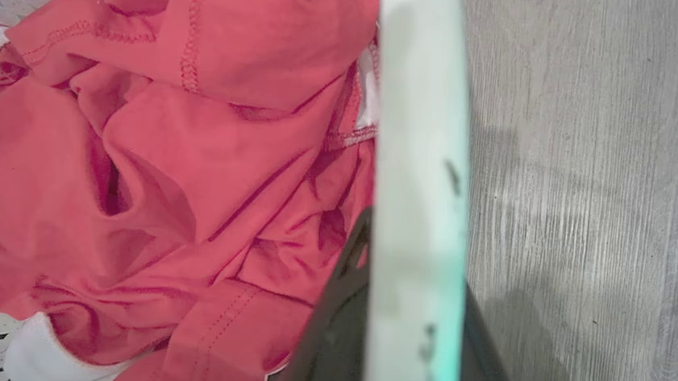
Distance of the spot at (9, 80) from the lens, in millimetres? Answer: 219
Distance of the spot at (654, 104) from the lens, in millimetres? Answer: 307
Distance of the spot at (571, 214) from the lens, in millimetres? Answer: 326
